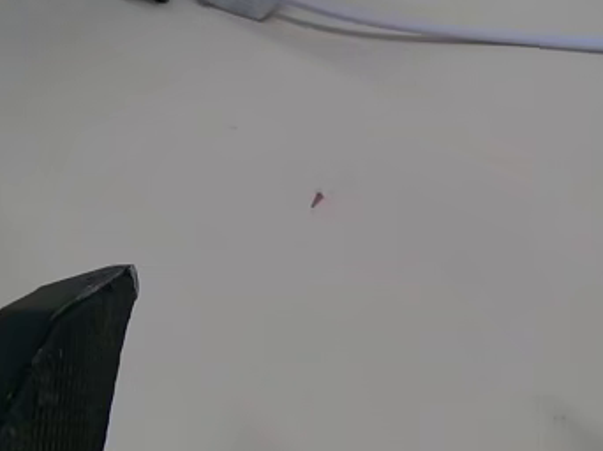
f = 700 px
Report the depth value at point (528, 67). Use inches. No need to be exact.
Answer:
10 inches
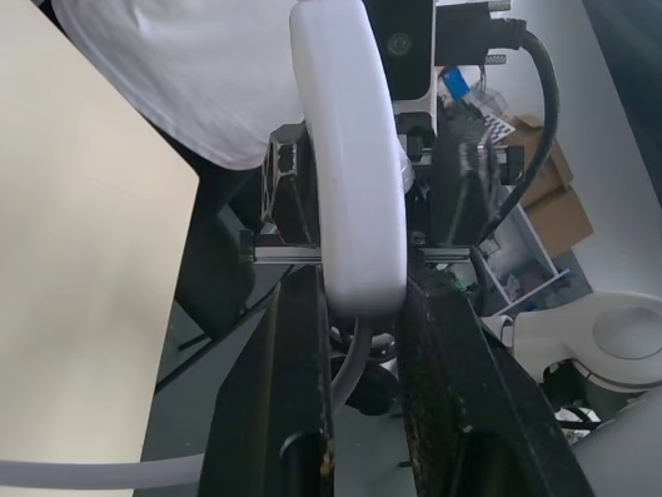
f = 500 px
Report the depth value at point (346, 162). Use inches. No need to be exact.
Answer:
3 inches
